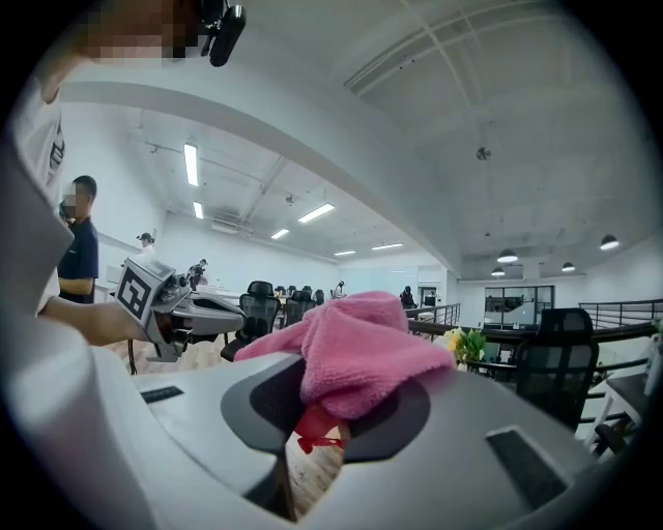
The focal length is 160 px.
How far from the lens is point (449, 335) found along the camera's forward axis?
2.251 feet

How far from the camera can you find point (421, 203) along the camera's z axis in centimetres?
221.8

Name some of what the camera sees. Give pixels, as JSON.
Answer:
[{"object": "cloth", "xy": [356, 352]}]

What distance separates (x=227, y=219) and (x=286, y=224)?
2.01 m

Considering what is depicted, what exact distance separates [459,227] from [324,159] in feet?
15.44

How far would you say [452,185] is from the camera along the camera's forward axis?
2550 mm

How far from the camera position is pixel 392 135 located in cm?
174.8

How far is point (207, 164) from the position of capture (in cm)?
237.1

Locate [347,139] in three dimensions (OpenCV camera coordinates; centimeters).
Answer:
(14.4, -112.2, 118.5)

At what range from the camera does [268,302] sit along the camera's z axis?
5.926 feet

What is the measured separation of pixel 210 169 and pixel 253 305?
311.8 cm

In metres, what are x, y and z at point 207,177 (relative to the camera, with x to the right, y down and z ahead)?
(-2.870, -2.005, 2.790)

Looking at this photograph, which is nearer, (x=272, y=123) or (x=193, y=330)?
(x=193, y=330)

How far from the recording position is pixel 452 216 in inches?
140.61

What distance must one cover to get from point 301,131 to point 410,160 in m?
1.99

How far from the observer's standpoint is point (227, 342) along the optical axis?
140.9cm

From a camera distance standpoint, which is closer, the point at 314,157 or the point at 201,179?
the point at 314,157

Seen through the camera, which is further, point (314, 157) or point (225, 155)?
point (225, 155)
